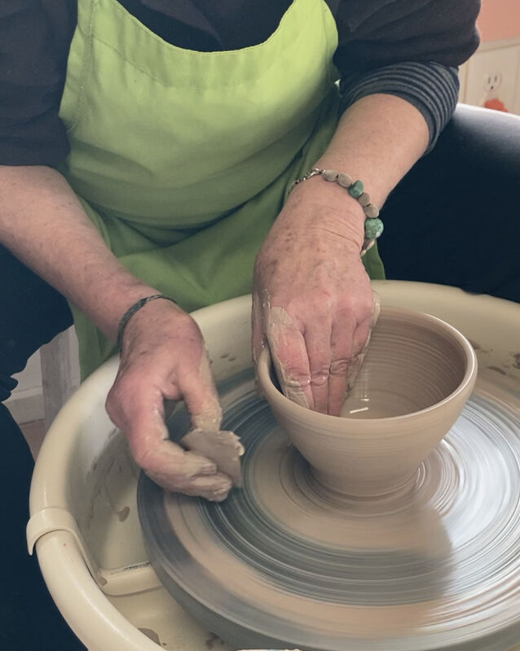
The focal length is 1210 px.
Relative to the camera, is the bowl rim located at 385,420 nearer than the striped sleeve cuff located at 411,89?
yep

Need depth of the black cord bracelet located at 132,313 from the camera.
86.7 cm

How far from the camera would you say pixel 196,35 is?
91.2 cm

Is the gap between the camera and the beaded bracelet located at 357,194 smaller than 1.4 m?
yep

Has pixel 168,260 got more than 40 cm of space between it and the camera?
yep

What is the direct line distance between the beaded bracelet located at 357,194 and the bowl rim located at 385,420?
21.2 cm

